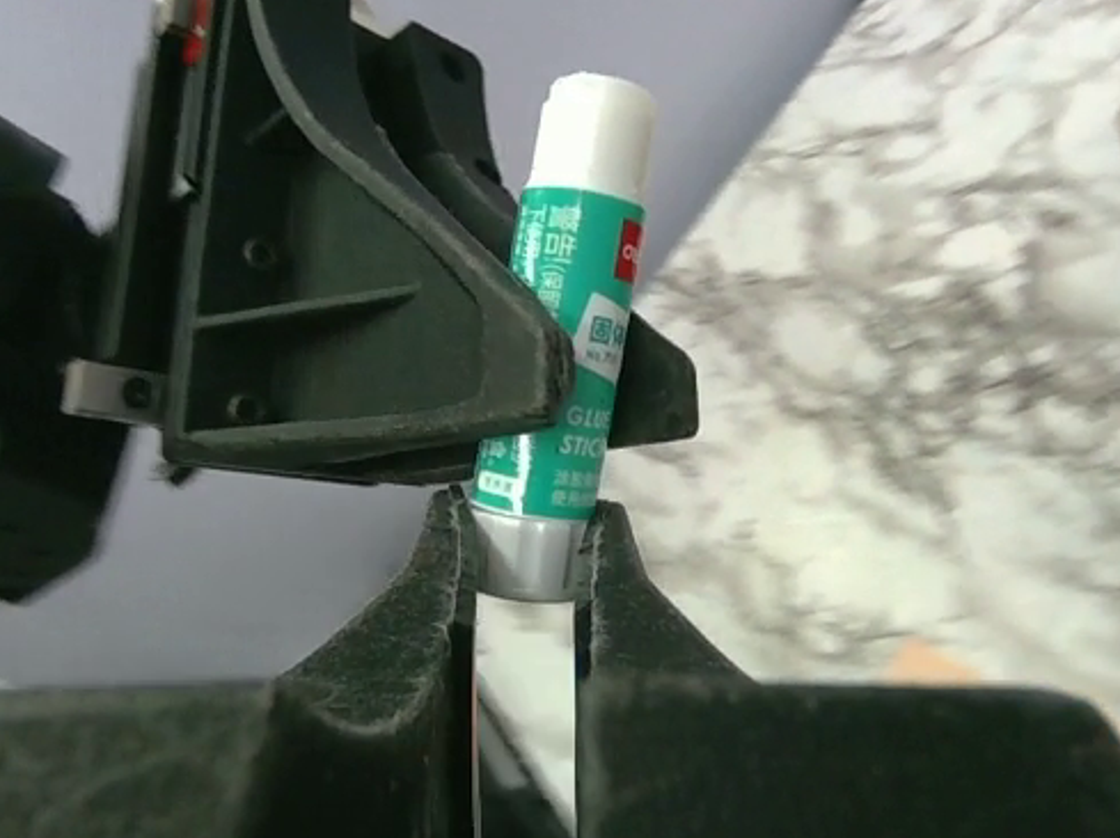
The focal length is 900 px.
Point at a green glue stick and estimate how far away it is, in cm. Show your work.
Location: (580, 223)
Edges: (518, 600), (604, 76)
Span in the image = √((604 - 518)² + (600 - 76)²) = 531 px
Real span ≈ 7.5 cm
Depth = focal length × real span / span in the image = 900 × 7.5 / 531 = 12.7 cm
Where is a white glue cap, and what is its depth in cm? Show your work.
Location: (594, 133)
Edges: (539, 126), (650, 143)
Span in the image = √((650 - 539)² + (143 - 126)²) = 112 px
Real span ≈ 1.6 cm
Depth = focal length × real span / span in the image = 900 × 1.6 / 112 = 12.9 cm
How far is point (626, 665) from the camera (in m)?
0.08
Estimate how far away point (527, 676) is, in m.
0.66
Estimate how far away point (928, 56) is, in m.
0.70
